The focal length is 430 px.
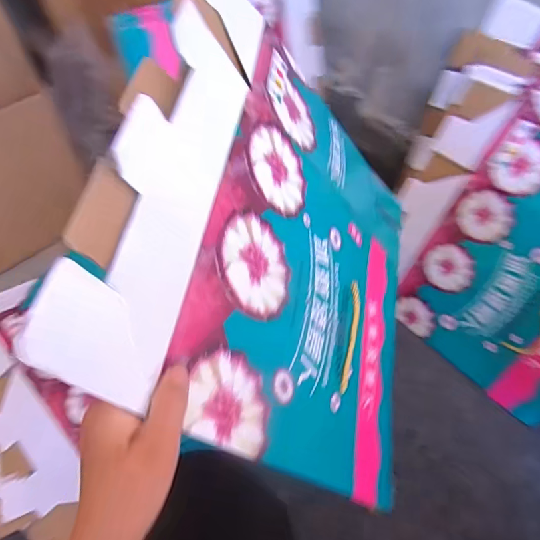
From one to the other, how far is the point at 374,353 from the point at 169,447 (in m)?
0.338

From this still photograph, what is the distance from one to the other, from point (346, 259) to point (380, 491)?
0.865 ft

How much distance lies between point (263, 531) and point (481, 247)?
0.638 metres

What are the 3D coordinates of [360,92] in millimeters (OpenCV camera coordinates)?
(225, -445, 1103)

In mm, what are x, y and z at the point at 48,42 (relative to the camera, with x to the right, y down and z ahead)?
(-728, -742, 1420)

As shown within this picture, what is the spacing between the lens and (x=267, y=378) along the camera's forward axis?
35.6cm

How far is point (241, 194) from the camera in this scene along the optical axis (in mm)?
384

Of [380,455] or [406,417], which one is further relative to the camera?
[406,417]

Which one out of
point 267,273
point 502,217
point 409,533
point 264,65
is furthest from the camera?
point 502,217

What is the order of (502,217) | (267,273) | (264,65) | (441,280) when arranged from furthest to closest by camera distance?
(441,280)
(502,217)
(264,65)
(267,273)

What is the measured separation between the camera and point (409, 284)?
0.916m

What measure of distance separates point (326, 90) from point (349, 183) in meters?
0.721

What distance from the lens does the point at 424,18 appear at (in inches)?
37.03

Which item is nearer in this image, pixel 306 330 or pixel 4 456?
pixel 306 330

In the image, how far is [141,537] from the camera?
236 mm

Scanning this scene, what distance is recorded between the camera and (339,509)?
67.8 cm

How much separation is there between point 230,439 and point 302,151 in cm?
32.4

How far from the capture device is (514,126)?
2.489 feet

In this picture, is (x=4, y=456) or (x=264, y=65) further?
(x=4, y=456)

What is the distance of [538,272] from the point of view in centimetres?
76.2

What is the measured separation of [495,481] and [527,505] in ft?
0.174

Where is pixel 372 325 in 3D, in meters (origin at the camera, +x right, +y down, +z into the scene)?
(0.128, 0.071, 0.543)

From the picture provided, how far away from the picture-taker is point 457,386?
85.2 cm
